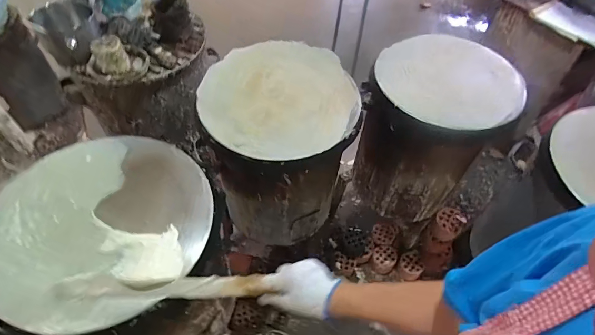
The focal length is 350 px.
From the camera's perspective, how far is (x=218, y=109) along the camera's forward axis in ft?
2.730

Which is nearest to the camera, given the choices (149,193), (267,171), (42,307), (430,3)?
(42,307)

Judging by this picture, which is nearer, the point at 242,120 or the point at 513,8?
the point at 242,120

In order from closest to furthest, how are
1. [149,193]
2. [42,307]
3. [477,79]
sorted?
[42,307] < [149,193] < [477,79]

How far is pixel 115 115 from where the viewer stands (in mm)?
990

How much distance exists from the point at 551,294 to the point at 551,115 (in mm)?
2000

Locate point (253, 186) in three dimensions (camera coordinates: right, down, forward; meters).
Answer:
(-0.114, 0.050, 0.911)

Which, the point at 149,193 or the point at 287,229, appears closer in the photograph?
the point at 149,193

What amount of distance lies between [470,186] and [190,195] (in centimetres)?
146.7

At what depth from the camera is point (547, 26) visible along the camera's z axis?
1.397m

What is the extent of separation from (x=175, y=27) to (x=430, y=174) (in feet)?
2.685

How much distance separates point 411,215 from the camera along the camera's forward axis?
3.965 feet

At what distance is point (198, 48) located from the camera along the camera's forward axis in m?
1.029

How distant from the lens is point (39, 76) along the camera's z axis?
1742mm

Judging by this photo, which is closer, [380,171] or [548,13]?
[380,171]

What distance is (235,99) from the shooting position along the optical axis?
33.88 inches

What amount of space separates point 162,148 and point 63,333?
376mm

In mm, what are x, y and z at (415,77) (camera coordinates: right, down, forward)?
(347, -264, 1029)

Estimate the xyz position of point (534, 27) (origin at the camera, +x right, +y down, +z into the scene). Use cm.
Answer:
(96.3, -56.7, 141.3)

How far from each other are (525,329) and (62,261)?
66.1 centimetres

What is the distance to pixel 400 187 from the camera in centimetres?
109.9

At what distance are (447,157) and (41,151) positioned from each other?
1945 millimetres

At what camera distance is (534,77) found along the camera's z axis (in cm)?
145.1
